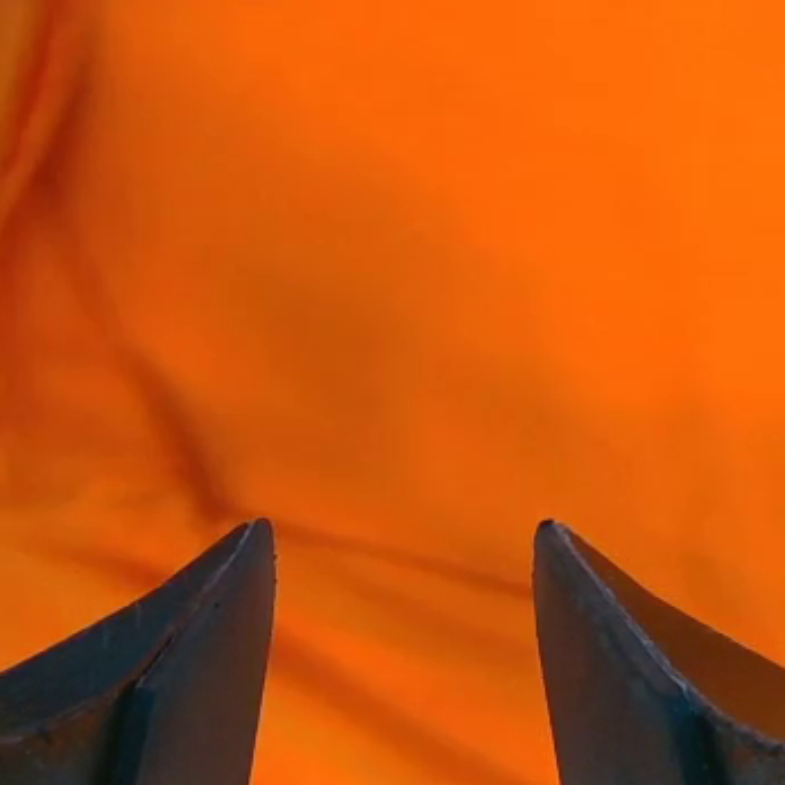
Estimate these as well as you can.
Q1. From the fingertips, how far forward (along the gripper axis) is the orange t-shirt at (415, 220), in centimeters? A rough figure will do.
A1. 10 centimeters

